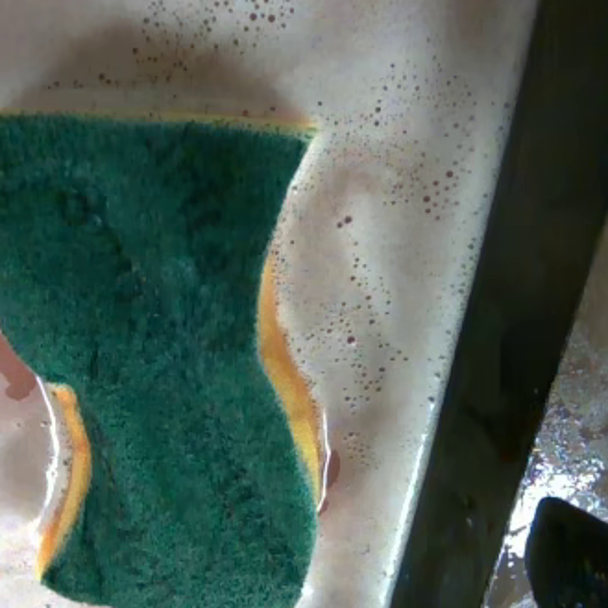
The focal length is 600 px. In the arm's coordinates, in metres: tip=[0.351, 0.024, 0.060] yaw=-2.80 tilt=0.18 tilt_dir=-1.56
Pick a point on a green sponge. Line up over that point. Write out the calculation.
Green sponge: at (152, 359)
Where the gripper would land: (222, 437)
Error right in the image ≈ -0.014 m
Error up in the image ≈ 0.018 m
Image right, in the arm's axes = (cos(yaw), sin(yaw)) = (cos(-2.80), sin(-2.80)) = (-0.942, -0.335)
Image up, in the arm's axes = (-sin(yaw), cos(yaw)) = (0.335, -0.942)
Move = error right × image right + error up × image up = -0.014 × (-0.942, -0.335) + 0.018 × (0.335, -0.942) = (0.019, -0.012) m
New position = tip + move = (0.351, 0.024) + (0.019, -0.012) = (0.370, 0.012) m
Length of the move = √(0.019² + (-0.012)²) = 0.022 m
Already lined up (within 0.02 m)? 0.022 ≥ 0.02, so no
